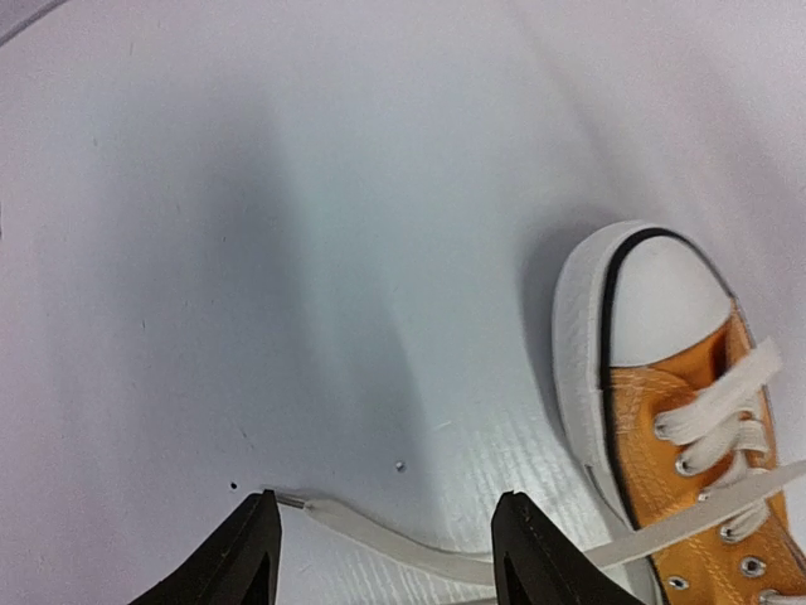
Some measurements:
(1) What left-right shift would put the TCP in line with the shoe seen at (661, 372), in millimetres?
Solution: For the shoe seen at (661, 372): 82 millimetres right.
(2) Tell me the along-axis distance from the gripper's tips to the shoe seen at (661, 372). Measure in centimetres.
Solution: About 2.9 centimetres along the axis.
